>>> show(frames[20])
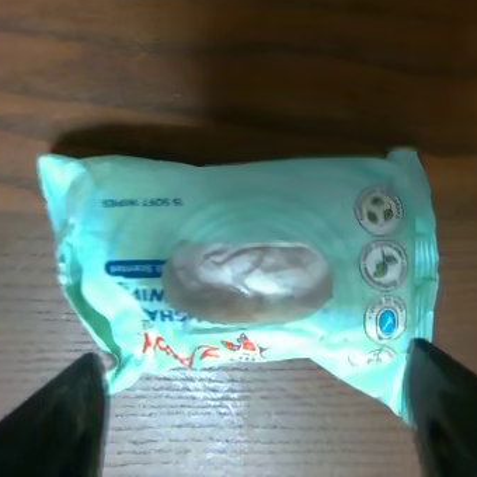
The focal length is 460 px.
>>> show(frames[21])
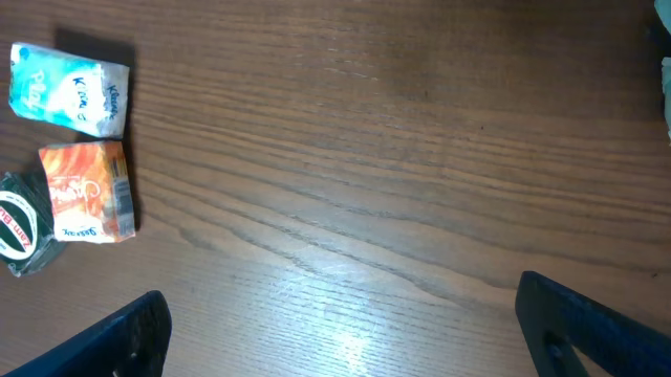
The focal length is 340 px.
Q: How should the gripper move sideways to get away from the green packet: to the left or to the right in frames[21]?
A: right
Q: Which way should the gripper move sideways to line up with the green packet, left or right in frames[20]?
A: right
